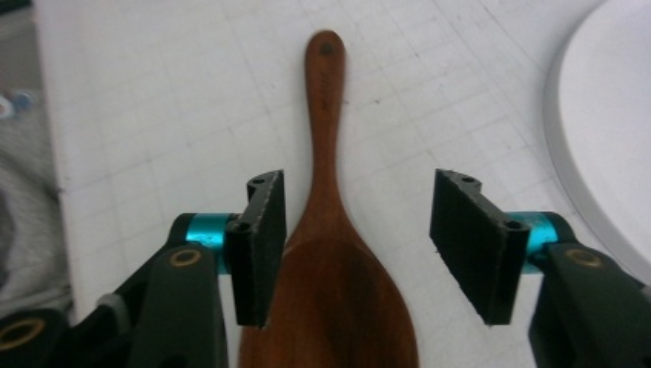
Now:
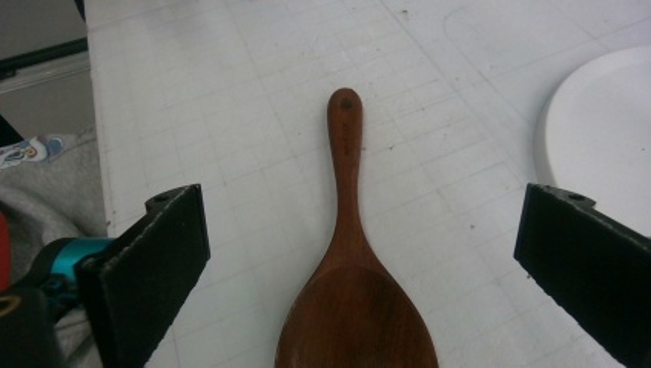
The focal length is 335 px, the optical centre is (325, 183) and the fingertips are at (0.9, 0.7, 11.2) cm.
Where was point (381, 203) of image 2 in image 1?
[364, 165]
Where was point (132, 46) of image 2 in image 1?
out of view
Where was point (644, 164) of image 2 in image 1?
out of view
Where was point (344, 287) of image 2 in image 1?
[318, 262]
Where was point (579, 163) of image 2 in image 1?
[596, 118]
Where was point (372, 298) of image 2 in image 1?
[348, 274]
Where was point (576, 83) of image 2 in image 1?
[601, 21]
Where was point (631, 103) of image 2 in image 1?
out of view
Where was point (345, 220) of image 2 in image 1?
[320, 187]
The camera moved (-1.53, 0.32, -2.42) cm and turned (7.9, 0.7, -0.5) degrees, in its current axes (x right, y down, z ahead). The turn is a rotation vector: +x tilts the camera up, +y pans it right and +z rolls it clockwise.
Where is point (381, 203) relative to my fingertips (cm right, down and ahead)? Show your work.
In image 1: (364, 165)
Lens distortion: small
Corrected for the turn = (364, 165) rotated by (-7.9, -0.7, 0.5) degrees = (360, 212)
Parallax in x = 360 - 381 = -21 px
Pixels from centre = 360 - 325 = 35 px
Depth = (focal length · move right - pixels from centre · move ahead) / parallax = (335 · (-1.53) - 35 · (-2.42)) / (-21) = (-512.55 - (-84.7)) / (-21) = -427.85 / (-21) = 20.4 cm
Right of the camera = (x - centre x) · depth / focal length = (381 - 325) · 20.4 / 335 = 3.4 cm
Down from the camera = (y - centre y) · depth / focal length = (203 - 183) · 20.4 / 335 = 1.2 cm
Offset = (right, down, depth) - fingertips = (3.4, 1.2, 20.4) - (0.9, 0.7, 11.2) = (2.5, 0.5, 9.2) cm
Between the fingers? no
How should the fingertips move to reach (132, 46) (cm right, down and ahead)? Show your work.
In image 1: out of view, so can't triangulate
Depth ≈ 27.7 cm
Right of the camera ≈ -16.1 cm
Down from the camera ≈ -11.4 cm
Offset = (right, down, depth) - fingertips = (-16.1, -11.4, 27.7) - (0.9, 0.7, 11.2) = (-17.0, -12.1, 16.5) cm
Between the fingers? no
